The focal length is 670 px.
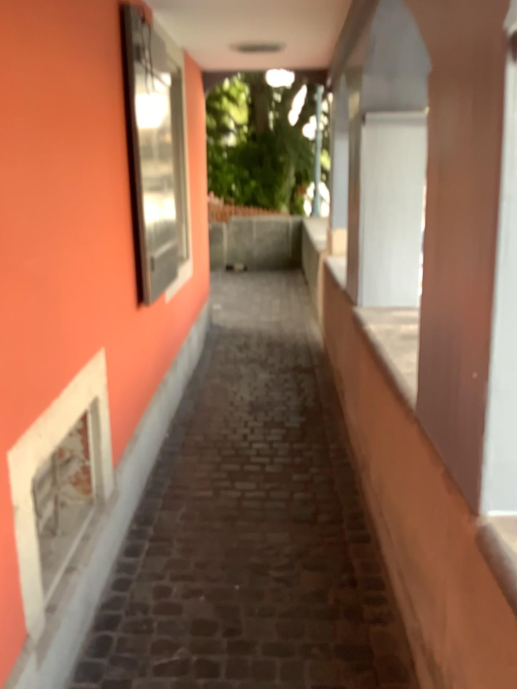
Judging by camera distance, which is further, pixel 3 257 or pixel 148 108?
pixel 148 108

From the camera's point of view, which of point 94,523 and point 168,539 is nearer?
point 94,523

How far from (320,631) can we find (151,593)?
59 centimetres

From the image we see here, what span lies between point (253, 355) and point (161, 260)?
1.73 m

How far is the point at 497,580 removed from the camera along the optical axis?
4.04ft

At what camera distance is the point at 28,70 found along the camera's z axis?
1688mm

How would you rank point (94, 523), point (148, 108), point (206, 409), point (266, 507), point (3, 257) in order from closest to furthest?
point (3, 257), point (94, 523), point (266, 507), point (148, 108), point (206, 409)

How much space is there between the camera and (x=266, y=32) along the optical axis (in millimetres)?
4008

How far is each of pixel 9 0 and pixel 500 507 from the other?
5.21 ft

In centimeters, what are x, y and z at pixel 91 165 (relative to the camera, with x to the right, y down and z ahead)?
(-58, -62, 232)

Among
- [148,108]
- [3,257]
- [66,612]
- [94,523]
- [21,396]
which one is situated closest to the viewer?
[3,257]

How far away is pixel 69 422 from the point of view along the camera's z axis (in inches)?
82.5

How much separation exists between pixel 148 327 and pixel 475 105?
2237 millimetres

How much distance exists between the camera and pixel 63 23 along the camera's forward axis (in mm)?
1985

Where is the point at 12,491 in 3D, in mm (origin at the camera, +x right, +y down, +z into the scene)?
(-580, 348, 1565)

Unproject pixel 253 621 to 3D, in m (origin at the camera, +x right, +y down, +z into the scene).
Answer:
(-0.02, 0.89, 2.15)

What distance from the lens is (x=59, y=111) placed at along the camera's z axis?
1.95m

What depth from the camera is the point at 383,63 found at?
3.14 meters

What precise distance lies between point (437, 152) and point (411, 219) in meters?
1.57

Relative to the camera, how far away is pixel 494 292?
1.27 meters

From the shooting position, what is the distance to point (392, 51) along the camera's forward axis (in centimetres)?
293

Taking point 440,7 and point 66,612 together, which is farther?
point 66,612

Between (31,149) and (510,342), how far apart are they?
1.25 m
